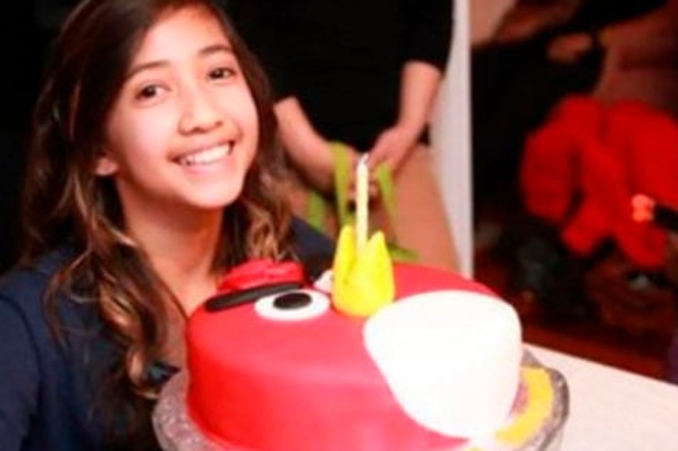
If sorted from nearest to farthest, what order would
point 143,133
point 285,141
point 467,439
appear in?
point 467,439
point 143,133
point 285,141

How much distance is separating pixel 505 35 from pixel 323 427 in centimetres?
294

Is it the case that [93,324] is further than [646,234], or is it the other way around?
[646,234]

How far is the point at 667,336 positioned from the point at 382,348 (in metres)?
2.49

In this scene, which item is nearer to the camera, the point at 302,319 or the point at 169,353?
the point at 302,319

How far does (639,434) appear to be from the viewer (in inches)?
47.6

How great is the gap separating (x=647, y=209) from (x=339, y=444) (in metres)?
0.86

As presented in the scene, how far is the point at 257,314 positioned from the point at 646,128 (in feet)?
8.19

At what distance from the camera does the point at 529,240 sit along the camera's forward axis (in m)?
3.45

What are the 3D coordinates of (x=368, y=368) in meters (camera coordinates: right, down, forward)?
(0.02, 0.10, 0.86)

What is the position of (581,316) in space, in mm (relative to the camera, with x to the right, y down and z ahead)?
(661, 248, 3389)

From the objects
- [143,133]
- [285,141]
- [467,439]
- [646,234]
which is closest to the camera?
[467,439]

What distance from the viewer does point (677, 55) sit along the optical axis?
11.8ft

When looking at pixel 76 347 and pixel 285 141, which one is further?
pixel 285 141

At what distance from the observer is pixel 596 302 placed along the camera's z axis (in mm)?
3329

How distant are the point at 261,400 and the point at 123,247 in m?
0.42

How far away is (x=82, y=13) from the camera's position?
1237 mm

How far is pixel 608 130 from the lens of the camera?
11.0 feet

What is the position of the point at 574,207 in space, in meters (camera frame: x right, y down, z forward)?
(0.64, -0.05, 3.40)

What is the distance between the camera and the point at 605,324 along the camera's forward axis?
11.0 ft

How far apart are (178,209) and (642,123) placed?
226cm

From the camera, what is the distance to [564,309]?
11.1ft

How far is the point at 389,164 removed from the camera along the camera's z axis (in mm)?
2089
